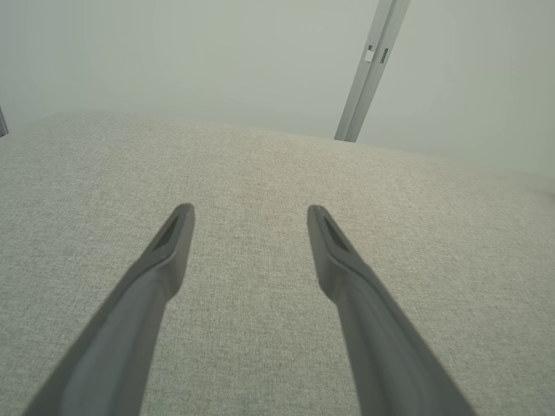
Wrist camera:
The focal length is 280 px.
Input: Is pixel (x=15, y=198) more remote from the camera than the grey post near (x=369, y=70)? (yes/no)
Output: no
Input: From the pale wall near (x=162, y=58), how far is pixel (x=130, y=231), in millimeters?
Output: Best guess: 619 mm.
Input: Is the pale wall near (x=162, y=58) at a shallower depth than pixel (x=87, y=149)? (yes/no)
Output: no
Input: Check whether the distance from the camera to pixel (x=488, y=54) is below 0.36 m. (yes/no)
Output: no
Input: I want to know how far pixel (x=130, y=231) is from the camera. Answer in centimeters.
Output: 22.8 cm from the camera.
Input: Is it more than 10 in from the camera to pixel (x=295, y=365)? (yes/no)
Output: no
